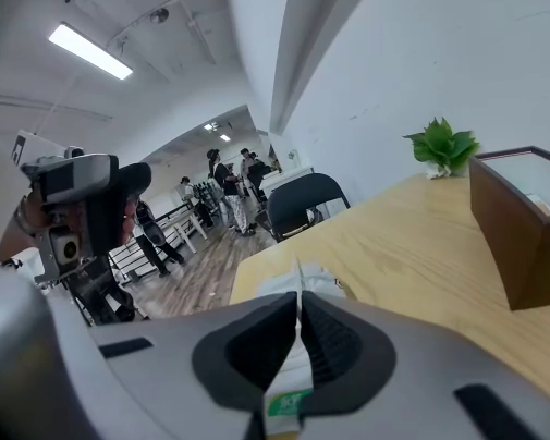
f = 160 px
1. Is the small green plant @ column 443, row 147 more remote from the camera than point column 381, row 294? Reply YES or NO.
YES
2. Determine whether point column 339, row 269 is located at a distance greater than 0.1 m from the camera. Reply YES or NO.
YES
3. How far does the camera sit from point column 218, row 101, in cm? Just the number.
261.8
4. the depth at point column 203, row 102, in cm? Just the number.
261.5
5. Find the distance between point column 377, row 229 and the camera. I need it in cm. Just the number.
28.4
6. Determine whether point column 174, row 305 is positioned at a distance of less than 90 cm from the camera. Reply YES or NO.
NO
